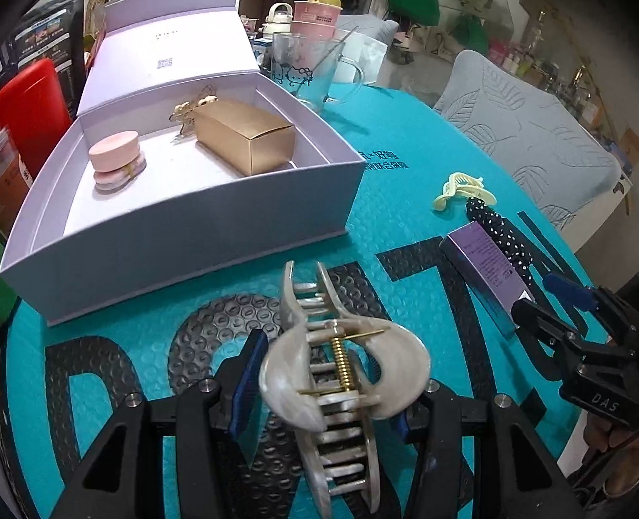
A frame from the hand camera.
Which of these two is further from the camera: the surface at (334, 207), the surface at (111, 274)?
The surface at (334, 207)
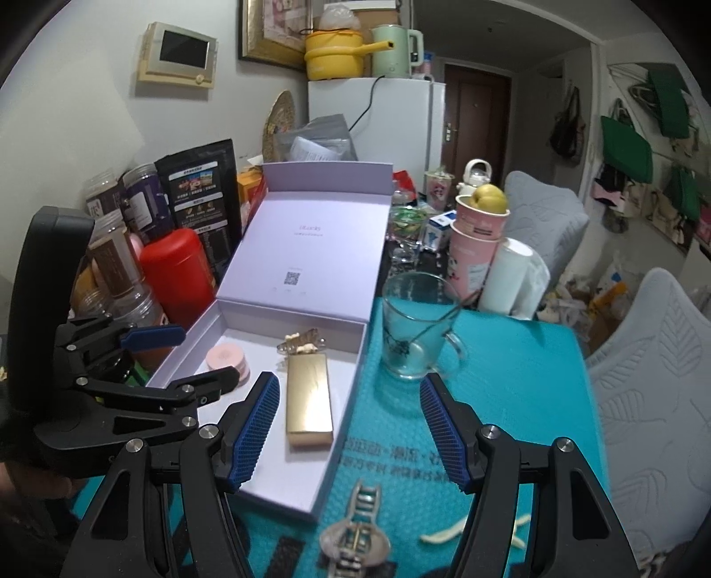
Which of these two is further from the camera: the surface at (507, 454), the surface at (419, 325)?
The surface at (419, 325)
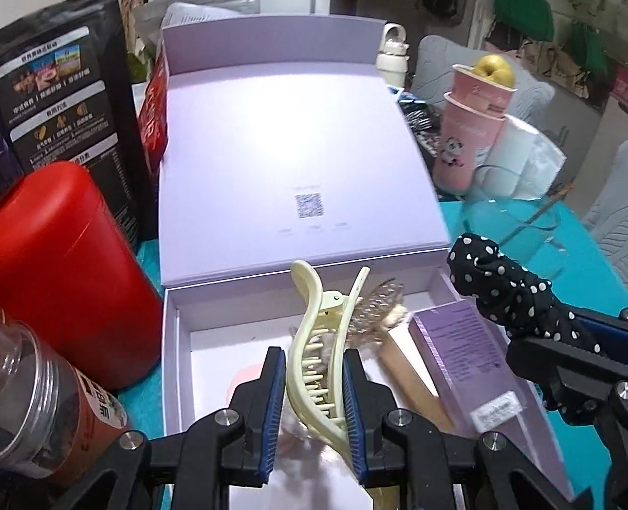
Which of these two is further from the camera: the surface at (416, 147), the surface at (534, 432)?
The surface at (416, 147)
